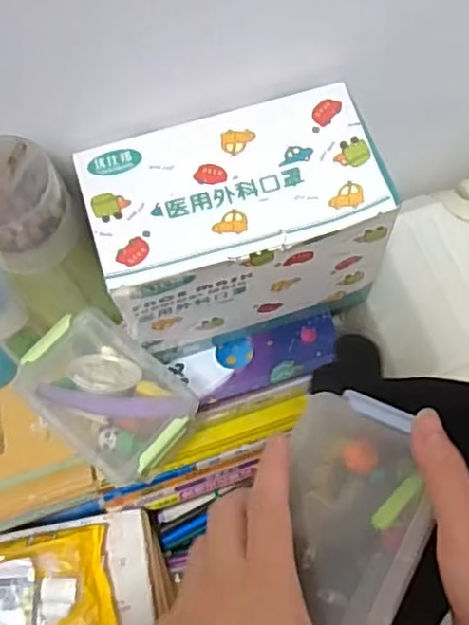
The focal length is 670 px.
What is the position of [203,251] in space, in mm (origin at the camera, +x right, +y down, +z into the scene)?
(-18, -37, 409)

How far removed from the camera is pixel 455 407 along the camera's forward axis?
310mm

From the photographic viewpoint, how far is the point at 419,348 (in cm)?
52.6

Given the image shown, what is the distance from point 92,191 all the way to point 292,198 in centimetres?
12.4

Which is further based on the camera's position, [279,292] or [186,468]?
[186,468]

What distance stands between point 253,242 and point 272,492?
162 millimetres

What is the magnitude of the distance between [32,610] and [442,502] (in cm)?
44.1

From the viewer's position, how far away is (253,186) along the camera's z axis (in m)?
0.42

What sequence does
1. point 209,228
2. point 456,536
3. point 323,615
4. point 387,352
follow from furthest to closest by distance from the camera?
point 387,352 > point 209,228 > point 323,615 > point 456,536

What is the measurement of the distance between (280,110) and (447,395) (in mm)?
223

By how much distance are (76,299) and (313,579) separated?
0.25 meters

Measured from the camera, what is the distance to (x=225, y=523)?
0.31 m

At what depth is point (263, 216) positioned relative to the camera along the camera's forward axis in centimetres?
41.8

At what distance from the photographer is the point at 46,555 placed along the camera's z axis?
61.9 centimetres

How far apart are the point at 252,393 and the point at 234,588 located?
0.26 m

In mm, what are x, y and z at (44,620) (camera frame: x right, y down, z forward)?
(-164, 267, 602)

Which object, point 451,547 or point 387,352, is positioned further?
point 387,352

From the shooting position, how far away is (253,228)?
0.42m

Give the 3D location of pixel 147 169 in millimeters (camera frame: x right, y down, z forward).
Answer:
(-54, -90, 424)

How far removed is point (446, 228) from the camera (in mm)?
560

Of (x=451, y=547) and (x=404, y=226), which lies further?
(x=404, y=226)

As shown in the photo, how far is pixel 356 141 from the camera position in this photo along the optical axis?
0.42 meters

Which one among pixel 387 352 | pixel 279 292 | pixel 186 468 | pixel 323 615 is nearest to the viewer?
pixel 323 615
